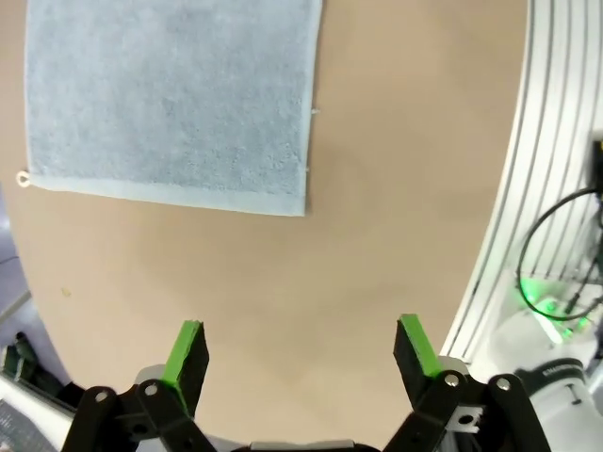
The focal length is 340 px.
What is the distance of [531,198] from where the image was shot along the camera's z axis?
384 mm

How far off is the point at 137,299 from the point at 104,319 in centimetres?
8.9

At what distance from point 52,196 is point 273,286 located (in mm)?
289

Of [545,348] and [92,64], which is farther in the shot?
[545,348]

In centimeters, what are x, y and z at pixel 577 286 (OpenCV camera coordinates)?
(43.4, 8.6, 40.8)

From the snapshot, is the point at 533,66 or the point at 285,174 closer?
the point at 285,174

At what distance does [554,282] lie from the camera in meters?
0.419

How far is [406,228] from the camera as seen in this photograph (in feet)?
0.933

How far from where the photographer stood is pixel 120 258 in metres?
0.353

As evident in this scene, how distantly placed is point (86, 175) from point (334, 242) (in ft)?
0.881

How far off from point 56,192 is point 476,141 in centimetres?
44.0

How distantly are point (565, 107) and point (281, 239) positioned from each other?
0.394 m

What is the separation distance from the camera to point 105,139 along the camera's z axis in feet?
0.955

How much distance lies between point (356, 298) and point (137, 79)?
0.952 ft

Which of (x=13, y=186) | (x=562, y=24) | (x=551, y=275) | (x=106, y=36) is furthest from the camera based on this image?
(x=551, y=275)

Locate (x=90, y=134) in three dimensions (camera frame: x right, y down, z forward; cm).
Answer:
(-21.2, -9.9, 29.1)

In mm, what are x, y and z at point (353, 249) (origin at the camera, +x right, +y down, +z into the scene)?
(47, 15, 301)

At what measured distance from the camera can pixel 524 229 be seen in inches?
15.93

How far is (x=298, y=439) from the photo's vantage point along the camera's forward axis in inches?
17.83

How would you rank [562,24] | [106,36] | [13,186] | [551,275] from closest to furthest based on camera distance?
[106,36] → [562,24] → [13,186] → [551,275]

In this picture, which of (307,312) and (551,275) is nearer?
(307,312)

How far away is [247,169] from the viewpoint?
0.933 ft

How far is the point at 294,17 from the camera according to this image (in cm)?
22.4
